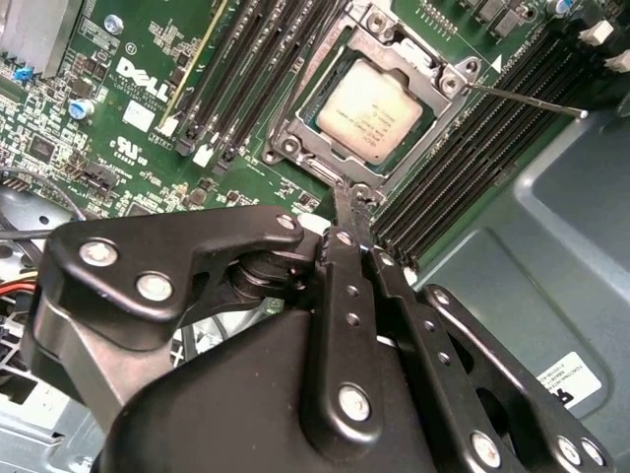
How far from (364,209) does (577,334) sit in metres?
0.094

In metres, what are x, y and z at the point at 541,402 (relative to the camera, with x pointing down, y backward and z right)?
(0.040, -0.091, 0.054)

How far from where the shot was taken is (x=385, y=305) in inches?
4.20

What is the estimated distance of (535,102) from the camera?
0.484ft

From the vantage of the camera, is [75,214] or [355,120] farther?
[75,214]

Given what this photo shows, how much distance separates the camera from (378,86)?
0.186 meters

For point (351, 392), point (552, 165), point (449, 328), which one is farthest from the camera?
point (552, 165)

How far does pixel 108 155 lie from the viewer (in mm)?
208

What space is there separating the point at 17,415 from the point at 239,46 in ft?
0.689

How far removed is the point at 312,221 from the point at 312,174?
0.085 metres

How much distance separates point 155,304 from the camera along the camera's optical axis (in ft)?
0.217

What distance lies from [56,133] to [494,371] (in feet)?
0.741

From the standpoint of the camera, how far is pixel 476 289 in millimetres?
203

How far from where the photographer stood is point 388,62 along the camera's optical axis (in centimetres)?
17.9

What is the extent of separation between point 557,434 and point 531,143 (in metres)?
0.166

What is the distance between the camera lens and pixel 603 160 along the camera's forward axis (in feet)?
0.595

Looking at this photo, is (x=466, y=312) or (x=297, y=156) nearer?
(x=466, y=312)

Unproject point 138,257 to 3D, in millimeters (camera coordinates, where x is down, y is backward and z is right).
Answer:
(4, -74, -33)

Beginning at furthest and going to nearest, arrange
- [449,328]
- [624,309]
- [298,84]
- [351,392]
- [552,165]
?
[552,165] > [298,84] > [624,309] > [449,328] > [351,392]

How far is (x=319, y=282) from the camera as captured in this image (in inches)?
3.96

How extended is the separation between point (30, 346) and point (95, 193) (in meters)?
0.163

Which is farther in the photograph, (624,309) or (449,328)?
(624,309)

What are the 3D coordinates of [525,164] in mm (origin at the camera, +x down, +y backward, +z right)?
(-39, -215, 117)
